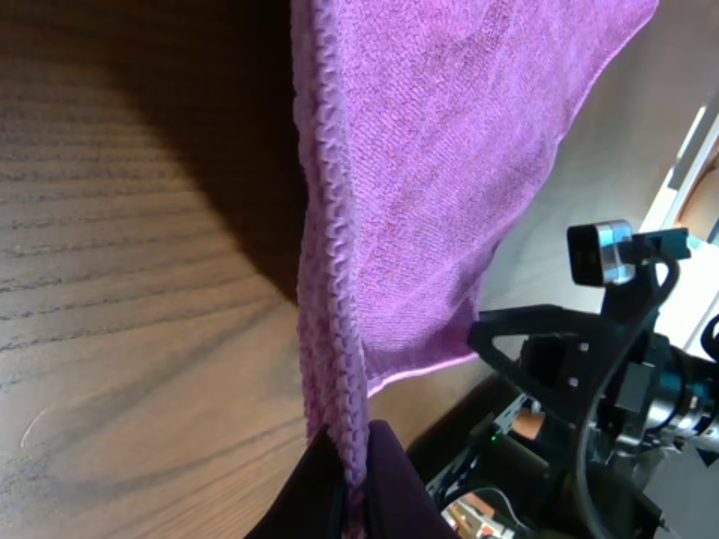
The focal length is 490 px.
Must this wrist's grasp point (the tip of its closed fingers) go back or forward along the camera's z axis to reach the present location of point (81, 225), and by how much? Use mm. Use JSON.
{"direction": "forward", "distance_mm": 21}

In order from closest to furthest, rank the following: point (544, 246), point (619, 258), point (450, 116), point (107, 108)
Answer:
point (107, 108) < point (450, 116) < point (619, 258) < point (544, 246)

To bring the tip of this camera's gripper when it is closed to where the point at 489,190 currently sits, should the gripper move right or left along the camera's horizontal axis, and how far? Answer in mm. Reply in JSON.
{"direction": "right", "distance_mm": 72}

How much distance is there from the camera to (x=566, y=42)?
263mm

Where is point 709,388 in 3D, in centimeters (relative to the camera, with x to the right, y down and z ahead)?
(20.6, 7.0, 28.7)

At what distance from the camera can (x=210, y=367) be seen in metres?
0.17

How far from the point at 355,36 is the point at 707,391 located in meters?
0.29

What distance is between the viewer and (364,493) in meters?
0.07

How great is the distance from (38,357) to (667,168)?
893 mm

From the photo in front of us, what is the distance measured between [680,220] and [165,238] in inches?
50.91

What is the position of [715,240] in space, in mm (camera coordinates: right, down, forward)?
(833, -68, 1144)

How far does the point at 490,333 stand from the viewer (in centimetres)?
29.0

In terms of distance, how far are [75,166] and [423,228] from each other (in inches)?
6.05

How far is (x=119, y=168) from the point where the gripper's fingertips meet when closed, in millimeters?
84

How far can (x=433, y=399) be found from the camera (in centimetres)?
39.1

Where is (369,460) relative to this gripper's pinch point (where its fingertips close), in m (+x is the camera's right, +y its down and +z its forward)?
(0.004, -0.004, -0.020)

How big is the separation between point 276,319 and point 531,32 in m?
0.17

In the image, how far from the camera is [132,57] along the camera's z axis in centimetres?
10.7

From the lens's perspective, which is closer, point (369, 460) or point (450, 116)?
point (369, 460)

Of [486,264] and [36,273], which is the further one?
[486,264]

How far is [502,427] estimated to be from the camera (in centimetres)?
47.4

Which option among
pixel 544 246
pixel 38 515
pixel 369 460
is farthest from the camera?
pixel 544 246

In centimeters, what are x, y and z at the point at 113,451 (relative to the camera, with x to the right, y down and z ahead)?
(-8.1, 6.0, 15.6)

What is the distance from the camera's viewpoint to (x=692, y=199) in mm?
1117

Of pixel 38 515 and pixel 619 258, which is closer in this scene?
pixel 38 515

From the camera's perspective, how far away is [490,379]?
0.50m

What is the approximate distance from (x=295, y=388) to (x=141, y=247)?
0.380 feet
